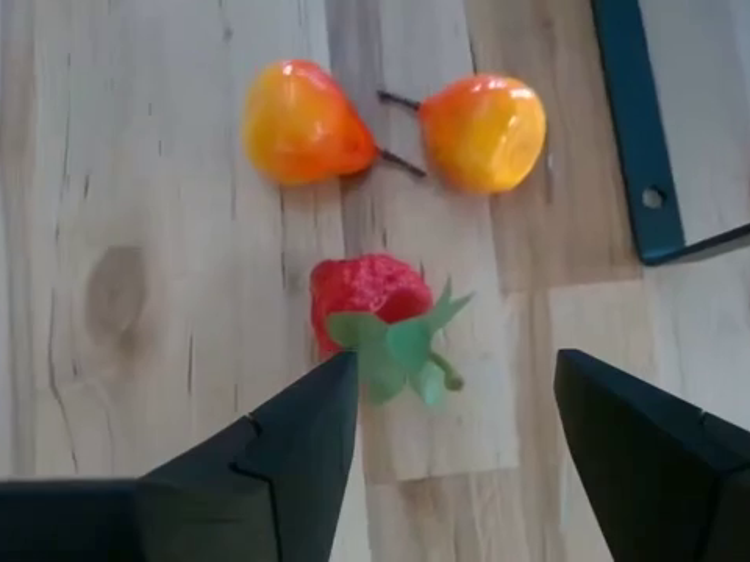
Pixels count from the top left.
The distance from the camera to the red strawberry is 12.0 cm.
Edge to edge, the orange pear-shaped fruit near column 305, row 133 spans 3.0 cm.
The estimated distance from the orange pear-shaped fruit near column 305, row 133 to the red strawberry near column 367, row 283 is 4.3 cm.
